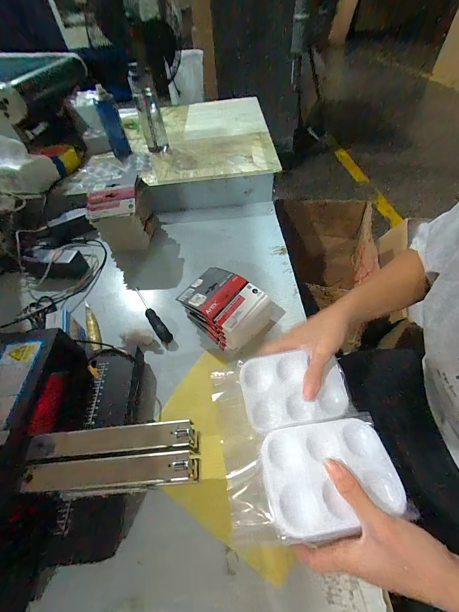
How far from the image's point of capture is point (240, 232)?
67.7 cm

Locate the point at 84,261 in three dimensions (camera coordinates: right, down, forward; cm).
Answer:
(-36.0, -11.1, 62.6)

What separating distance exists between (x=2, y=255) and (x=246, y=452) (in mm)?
716

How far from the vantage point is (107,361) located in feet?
1.340

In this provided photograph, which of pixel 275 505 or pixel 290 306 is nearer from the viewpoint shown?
pixel 275 505

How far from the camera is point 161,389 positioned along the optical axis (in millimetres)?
421

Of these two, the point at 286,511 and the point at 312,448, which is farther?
the point at 312,448

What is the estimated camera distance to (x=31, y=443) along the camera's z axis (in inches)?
11.05

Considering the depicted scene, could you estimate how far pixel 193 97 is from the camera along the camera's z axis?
2173 mm

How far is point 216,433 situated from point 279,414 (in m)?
0.135

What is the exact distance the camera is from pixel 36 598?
0.269 metres

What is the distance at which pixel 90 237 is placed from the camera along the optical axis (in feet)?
2.233

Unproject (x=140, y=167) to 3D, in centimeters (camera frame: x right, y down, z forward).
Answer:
(-27.3, -42.0, 77.0)

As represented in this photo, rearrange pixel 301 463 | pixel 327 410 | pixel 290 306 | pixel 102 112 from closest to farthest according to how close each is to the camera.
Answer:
1. pixel 301 463
2. pixel 327 410
3. pixel 290 306
4. pixel 102 112

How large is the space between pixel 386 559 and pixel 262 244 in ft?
1.847

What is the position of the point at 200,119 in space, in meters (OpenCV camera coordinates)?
(-0.116, -0.747, 1.020)

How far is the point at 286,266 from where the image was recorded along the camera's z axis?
580 mm

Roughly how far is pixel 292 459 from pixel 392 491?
0.305ft

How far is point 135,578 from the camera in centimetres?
29.3

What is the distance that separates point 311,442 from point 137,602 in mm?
261

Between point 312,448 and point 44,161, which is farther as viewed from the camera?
point 44,161

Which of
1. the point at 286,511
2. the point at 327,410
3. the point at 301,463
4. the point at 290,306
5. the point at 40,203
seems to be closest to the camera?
the point at 286,511

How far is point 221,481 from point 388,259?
89.2cm
